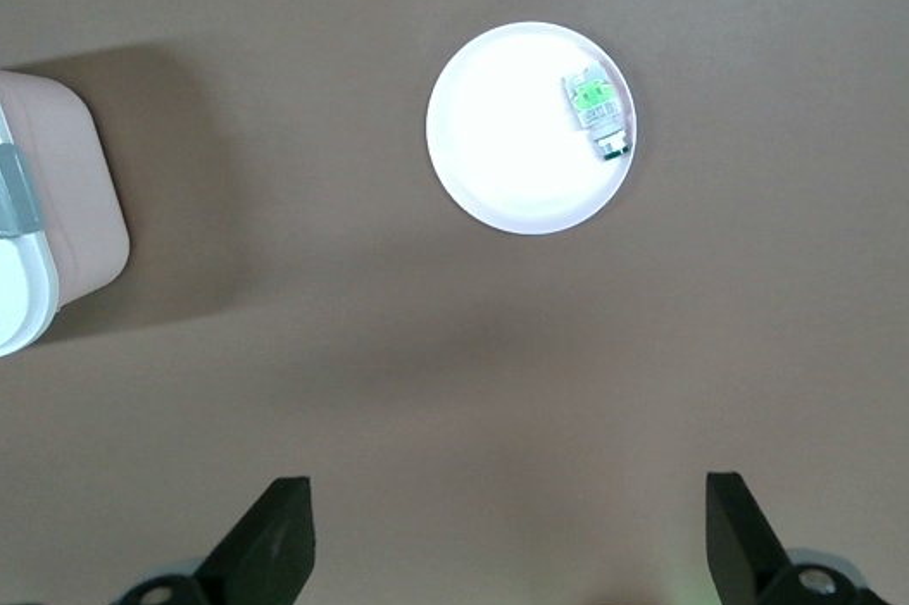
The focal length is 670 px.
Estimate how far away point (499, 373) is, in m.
0.647
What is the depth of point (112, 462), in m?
0.680
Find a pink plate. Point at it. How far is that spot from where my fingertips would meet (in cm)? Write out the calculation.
Where the fingertips would meet: pixel (509, 486), depth ≈ 16.4 cm
Pink plate: pixel (497, 157), depth ≈ 60.2 cm
Ahead = object depth - fingertip depth = 60.2 - 16.4 = 43.8 cm
Right of the fingertips ≈ -4.0 cm
Down from the fingertips ≈ -13.8 cm
Straight-line distance = √(ahead² + right² + down²) = √(43.8² + (-4.0)² + (-13.8)²) = 46.1 cm
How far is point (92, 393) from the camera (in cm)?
66.5
